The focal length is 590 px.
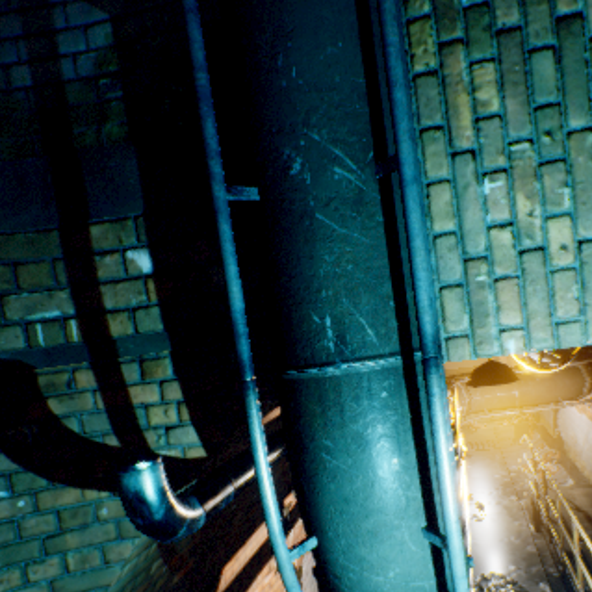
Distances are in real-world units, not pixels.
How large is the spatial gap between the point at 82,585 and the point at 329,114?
207 centimetres

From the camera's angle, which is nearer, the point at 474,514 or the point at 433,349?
the point at 433,349

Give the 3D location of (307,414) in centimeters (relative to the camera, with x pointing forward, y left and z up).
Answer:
(163, -4, -34)

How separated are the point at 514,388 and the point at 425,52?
591 centimetres

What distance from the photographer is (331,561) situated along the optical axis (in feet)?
5.56

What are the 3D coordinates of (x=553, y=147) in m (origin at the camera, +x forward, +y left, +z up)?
(1.94, -0.84, 0.46)

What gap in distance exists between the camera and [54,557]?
7.77 ft

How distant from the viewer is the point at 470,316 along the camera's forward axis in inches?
78.4

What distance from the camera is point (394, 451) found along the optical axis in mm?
1575

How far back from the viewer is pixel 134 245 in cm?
244

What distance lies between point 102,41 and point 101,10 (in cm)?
11

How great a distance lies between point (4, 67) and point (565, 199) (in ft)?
7.01

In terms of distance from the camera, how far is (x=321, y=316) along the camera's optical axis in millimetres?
1598

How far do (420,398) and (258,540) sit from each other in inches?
156

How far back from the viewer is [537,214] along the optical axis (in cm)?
195

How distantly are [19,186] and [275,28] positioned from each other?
1337mm

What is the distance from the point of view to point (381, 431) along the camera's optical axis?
1.57 m

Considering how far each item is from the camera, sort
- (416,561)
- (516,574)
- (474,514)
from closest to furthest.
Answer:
(416,561) → (516,574) → (474,514)

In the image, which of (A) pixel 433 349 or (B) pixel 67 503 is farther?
(B) pixel 67 503

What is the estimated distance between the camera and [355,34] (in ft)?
5.44

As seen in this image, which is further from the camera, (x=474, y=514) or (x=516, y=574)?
(x=474, y=514)

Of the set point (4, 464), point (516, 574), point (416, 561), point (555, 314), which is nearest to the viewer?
point (416, 561)
